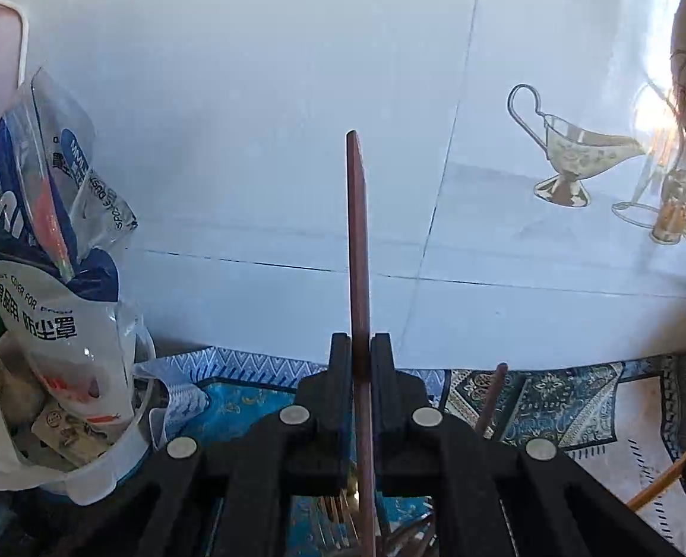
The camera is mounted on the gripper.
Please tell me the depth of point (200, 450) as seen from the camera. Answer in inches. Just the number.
2.7

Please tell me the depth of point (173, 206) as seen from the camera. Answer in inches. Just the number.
9.8

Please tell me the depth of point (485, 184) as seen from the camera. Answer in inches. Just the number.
9.1

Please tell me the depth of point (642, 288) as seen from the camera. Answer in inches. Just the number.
11.1

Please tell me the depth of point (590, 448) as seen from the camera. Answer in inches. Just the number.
12.7

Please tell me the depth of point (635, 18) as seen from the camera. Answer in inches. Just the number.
5.6

